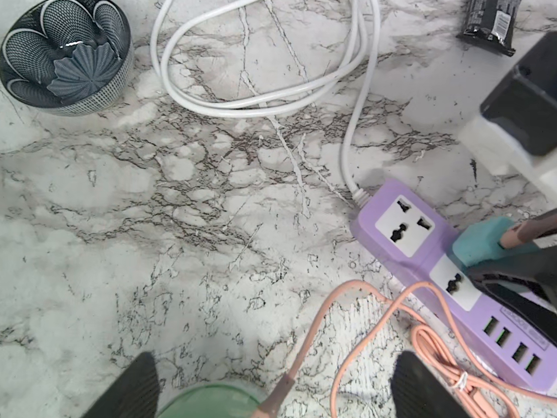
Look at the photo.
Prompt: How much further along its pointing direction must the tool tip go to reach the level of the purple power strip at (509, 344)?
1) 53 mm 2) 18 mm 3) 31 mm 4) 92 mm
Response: 4)

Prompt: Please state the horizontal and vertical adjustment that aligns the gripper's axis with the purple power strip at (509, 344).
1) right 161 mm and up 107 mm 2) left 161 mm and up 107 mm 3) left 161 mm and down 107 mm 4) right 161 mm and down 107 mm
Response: 4)

